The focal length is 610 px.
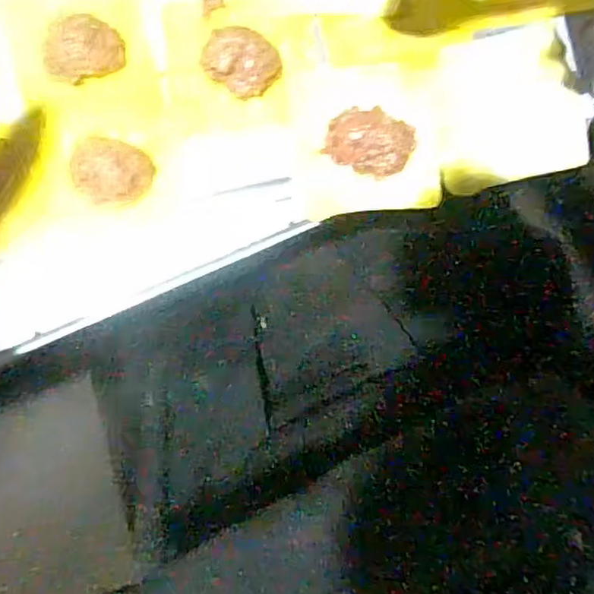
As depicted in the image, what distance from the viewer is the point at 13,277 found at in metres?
0.311

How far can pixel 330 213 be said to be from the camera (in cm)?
32.1

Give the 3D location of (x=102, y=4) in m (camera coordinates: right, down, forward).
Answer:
(-0.103, -0.156, 0.313)

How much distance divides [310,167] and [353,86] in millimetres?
46

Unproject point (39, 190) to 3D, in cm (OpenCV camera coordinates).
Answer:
(-13.3, -5.6, 30.8)

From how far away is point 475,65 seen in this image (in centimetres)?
31.3

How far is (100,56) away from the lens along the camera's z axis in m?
0.303

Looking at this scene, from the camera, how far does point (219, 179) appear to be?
1.047 feet

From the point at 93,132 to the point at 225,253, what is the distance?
0.092 metres

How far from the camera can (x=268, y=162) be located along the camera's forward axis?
31.9cm

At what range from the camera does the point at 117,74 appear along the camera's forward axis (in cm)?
31.2

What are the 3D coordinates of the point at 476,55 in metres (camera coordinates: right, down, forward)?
(0.091, -0.125, 0.314)

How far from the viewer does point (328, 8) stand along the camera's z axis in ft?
1.035

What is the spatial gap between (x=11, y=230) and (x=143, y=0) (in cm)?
14.0

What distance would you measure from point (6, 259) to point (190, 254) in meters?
0.095

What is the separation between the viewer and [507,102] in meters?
0.311

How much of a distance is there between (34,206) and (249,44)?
0.450 feet

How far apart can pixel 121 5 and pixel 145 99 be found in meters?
0.053
